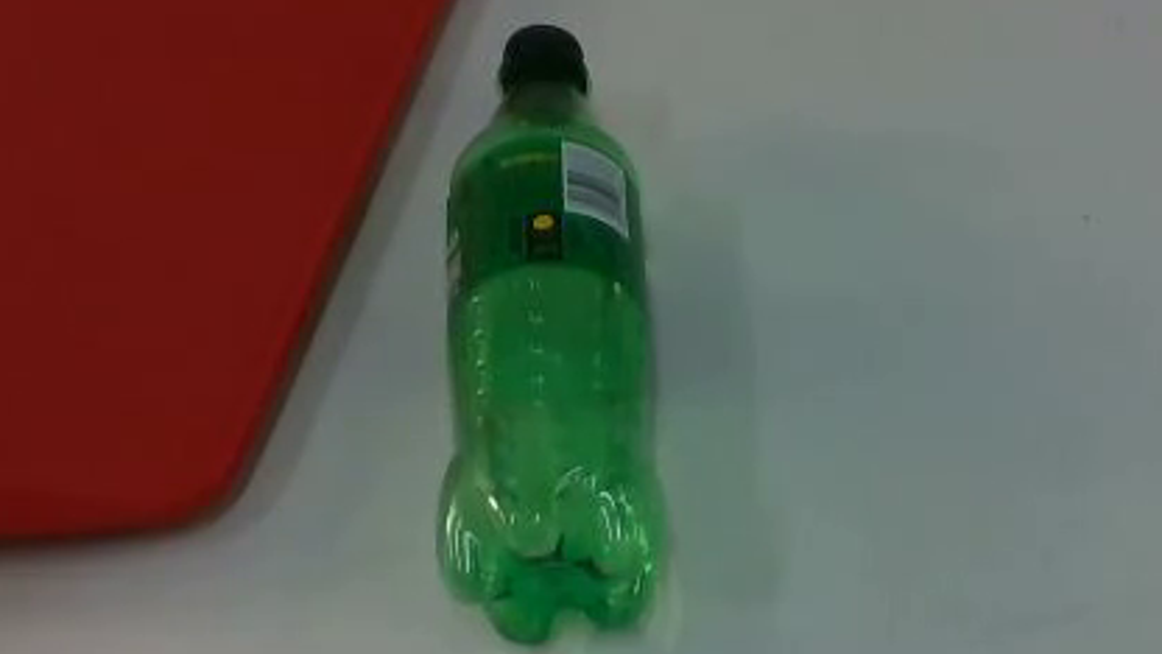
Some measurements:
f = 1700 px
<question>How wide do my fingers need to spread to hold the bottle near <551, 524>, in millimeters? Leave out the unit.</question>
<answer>58</answer>
